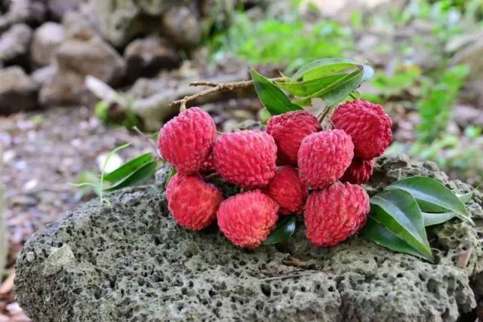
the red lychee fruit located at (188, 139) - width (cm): 3.2
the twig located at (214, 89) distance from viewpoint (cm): 50.7
